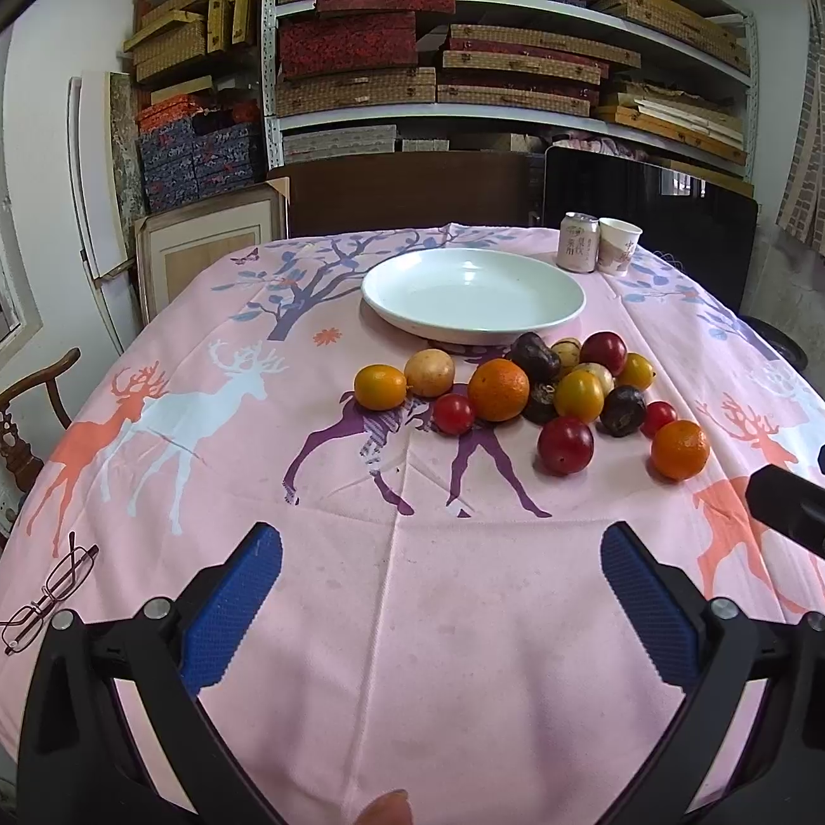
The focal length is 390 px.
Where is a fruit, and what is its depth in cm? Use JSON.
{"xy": [564, 446], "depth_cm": 24.3}
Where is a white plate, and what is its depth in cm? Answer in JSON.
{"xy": [473, 294], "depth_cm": 46.5}
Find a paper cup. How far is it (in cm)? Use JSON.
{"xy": [619, 246], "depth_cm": 52.4}
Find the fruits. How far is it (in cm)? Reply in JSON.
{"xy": [529, 397], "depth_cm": 29.5}
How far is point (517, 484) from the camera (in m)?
0.253
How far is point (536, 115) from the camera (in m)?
1.006
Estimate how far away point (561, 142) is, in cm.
109.5
